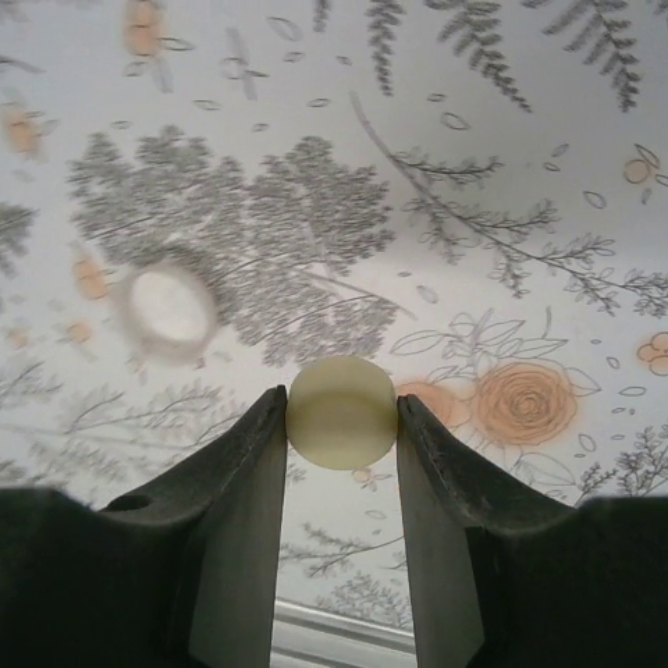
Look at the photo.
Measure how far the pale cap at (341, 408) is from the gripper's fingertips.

It measures 14 mm.

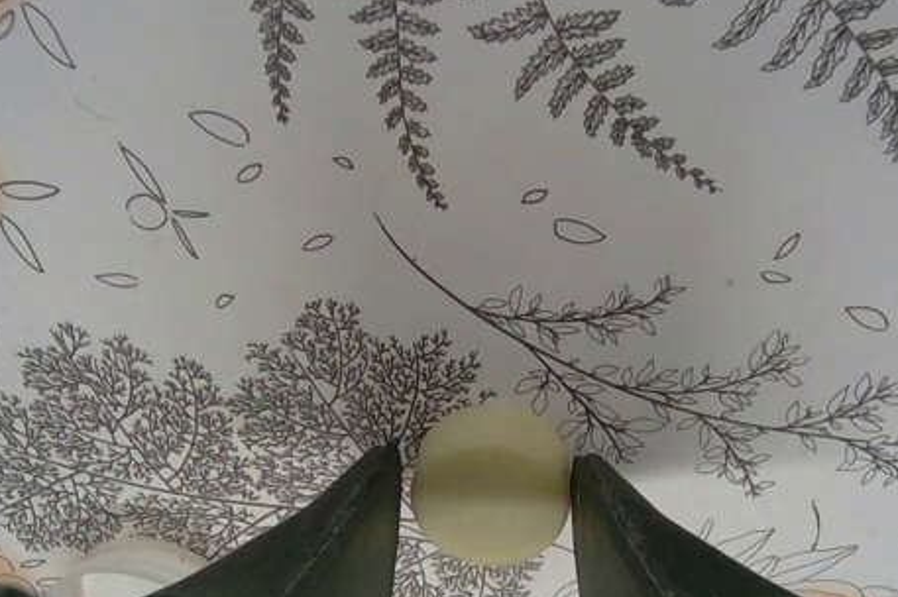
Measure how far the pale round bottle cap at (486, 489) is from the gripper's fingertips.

It measures 11 mm.

